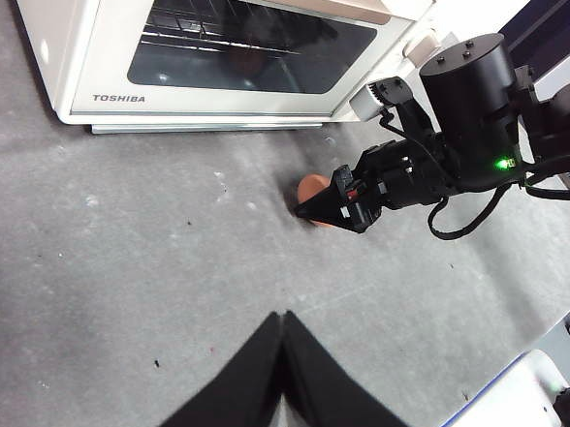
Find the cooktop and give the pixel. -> This photo doesn't show any cooktop.
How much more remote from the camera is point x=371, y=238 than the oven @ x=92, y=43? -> approximately 9 in
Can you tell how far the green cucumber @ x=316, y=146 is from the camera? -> I can't find the green cucumber in this picture.
